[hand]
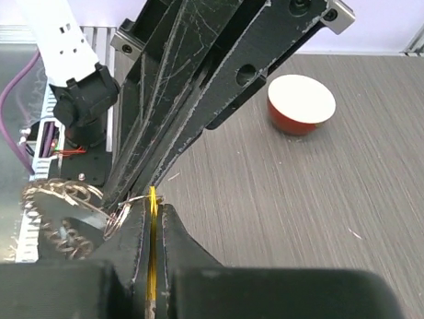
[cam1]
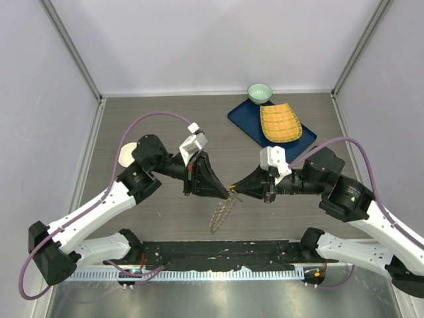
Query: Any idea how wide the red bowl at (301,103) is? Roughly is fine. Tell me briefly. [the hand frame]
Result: Something like 5 inches.
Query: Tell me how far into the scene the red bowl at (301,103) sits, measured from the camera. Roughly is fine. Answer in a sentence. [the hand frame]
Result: The camera is 25 inches from the red bowl at (301,103).
